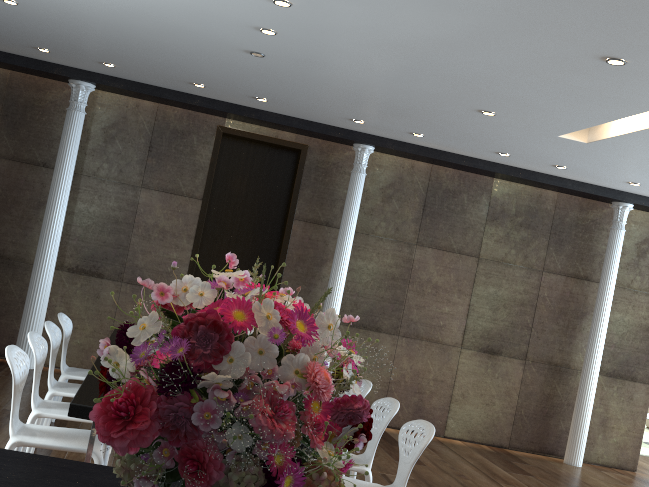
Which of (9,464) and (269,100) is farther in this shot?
(269,100)

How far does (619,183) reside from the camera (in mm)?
9196

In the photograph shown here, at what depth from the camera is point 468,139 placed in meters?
8.38

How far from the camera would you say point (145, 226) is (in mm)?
9155

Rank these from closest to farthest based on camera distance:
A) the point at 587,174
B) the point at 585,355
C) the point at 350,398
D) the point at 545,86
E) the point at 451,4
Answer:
the point at 350,398
the point at 451,4
the point at 545,86
the point at 587,174
the point at 585,355

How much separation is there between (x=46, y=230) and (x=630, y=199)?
6.11 m

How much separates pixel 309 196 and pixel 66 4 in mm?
3842

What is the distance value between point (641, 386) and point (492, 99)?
4.99 m

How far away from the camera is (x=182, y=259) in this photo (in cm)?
922

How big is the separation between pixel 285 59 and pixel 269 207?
3.19 metres

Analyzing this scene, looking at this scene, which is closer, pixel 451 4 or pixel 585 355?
pixel 451 4

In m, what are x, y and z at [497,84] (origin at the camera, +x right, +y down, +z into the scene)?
(1.18, -1.09, 6.14)

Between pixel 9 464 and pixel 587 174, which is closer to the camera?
pixel 9 464

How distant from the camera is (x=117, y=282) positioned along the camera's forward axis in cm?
910

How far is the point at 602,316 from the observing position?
31.9 ft

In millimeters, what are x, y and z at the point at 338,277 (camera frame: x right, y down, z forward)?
(143, 353, 9211)

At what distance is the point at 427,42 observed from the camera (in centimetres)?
545

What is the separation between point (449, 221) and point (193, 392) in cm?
840

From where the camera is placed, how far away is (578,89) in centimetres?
588

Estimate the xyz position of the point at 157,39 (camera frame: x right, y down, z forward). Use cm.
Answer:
(-128, -156, 674)

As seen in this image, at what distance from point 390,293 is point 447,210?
1.10m

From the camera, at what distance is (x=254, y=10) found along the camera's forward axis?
18.0ft

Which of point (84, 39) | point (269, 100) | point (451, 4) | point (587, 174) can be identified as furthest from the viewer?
point (587, 174)
